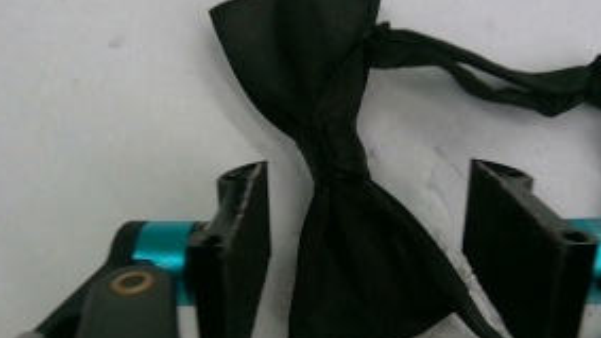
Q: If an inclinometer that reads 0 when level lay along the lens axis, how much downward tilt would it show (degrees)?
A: 77°
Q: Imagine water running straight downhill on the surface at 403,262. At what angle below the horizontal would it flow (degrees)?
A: 6°
